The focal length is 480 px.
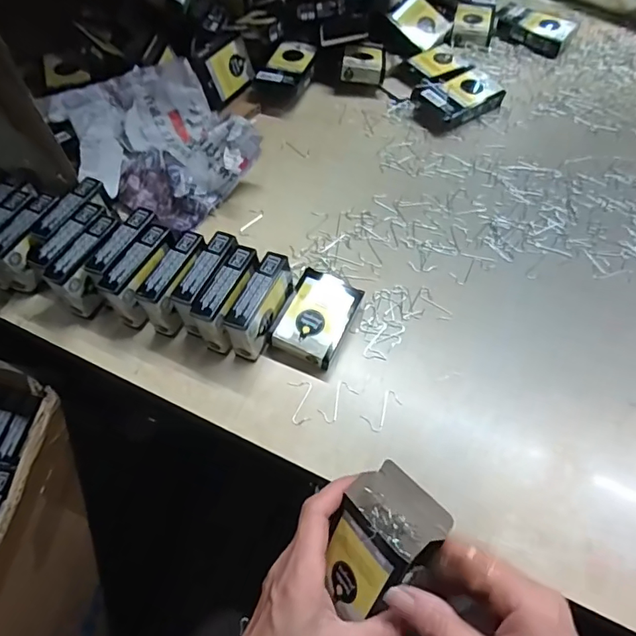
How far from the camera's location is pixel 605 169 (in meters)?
0.512

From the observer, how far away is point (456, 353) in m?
0.403

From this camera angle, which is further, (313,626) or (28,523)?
(28,523)

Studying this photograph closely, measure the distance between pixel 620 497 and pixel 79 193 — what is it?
0.491 metres

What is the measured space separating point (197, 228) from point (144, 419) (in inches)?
11.09

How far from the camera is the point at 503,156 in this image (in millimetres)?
523

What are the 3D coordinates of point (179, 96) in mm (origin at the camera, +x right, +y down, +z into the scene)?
(-148, -237, 516)

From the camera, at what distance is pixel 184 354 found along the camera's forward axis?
15.87 inches

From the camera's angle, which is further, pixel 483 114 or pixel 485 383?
pixel 483 114

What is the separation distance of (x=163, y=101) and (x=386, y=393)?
0.387m

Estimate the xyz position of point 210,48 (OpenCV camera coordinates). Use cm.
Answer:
(-11.8, -29.4, 52.7)

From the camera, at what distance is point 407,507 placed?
292 mm

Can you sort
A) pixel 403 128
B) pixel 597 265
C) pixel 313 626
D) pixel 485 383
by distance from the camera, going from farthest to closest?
pixel 403 128
pixel 597 265
pixel 485 383
pixel 313 626

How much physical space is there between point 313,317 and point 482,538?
0.658 ft

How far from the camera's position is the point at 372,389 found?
15.20 inches

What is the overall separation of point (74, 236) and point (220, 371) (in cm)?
16.2

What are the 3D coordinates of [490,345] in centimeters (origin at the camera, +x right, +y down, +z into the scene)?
(14.6, 2.3, 40.7)

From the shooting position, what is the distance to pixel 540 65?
2.005 feet

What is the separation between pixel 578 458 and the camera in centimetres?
35.6

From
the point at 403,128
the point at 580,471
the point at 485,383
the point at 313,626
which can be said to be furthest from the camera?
the point at 403,128

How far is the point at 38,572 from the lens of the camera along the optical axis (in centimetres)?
43.0

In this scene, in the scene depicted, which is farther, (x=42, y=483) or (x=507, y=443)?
(x=42, y=483)

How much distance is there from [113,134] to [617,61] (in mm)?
614
